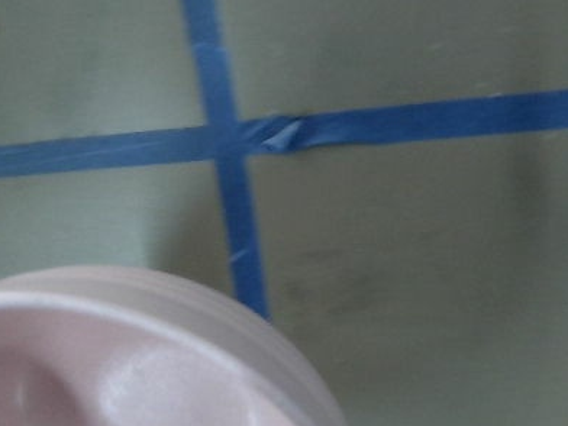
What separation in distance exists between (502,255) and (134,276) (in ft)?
0.33

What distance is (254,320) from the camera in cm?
17.1

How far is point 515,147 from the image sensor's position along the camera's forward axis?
6.94 inches

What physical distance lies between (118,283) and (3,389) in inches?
2.31

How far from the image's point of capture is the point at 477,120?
0.18m

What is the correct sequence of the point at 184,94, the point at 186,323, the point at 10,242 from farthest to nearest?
the point at 10,242 → the point at 184,94 → the point at 186,323

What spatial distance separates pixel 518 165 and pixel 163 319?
0.10 meters

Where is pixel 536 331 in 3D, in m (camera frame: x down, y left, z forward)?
(0.034, -0.072, 0.188)

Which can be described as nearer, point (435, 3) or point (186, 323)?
point (186, 323)

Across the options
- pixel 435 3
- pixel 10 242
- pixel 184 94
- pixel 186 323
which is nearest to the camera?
pixel 186 323

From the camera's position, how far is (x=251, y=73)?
187 mm

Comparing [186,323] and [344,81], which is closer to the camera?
[186,323]

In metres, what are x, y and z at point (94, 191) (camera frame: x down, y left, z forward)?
(-0.006, 0.057, 0.206)

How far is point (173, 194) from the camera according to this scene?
201 mm

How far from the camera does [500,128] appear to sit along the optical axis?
17.6 cm

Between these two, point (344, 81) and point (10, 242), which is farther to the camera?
point (10, 242)

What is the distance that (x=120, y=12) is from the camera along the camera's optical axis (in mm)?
190

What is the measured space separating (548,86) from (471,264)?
51mm

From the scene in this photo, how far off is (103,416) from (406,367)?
9.2 cm

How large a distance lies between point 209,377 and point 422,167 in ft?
0.28

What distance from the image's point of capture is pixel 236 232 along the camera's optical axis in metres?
0.20

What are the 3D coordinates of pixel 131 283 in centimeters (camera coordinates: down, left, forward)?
(1.7, 3.6, 16.0)

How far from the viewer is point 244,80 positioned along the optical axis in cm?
18.7
